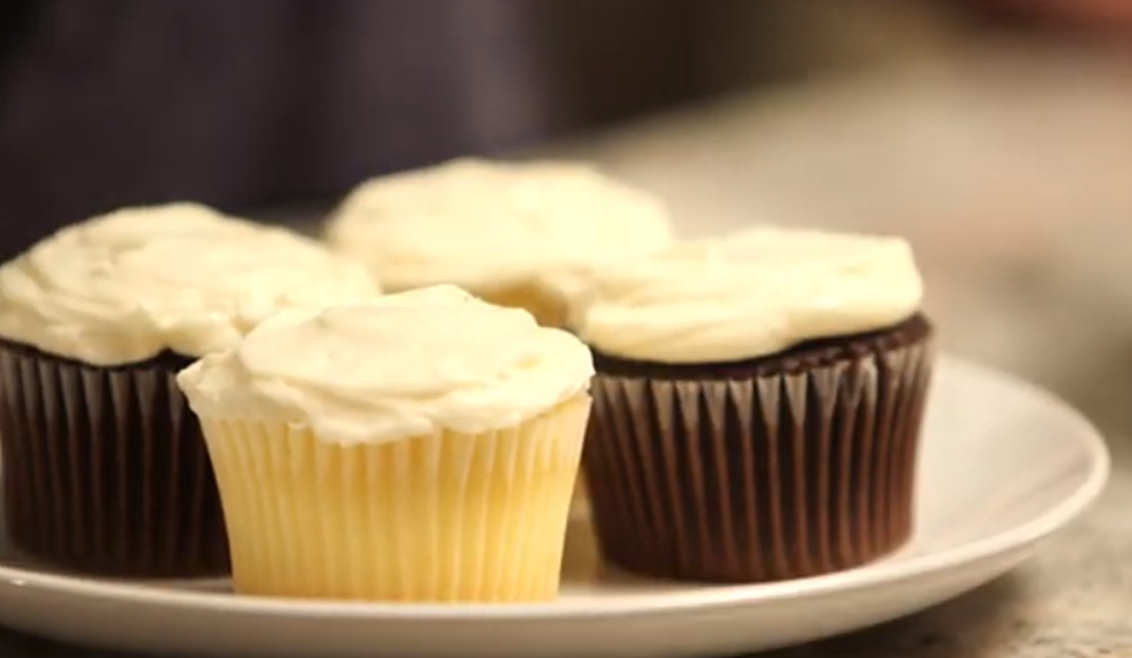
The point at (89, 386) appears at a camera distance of 48.3 centimetres.
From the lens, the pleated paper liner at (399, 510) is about 44.5 centimetres away.
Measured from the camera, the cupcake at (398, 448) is 43.9 centimetres away.
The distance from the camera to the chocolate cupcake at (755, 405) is 48.5 centimetres.
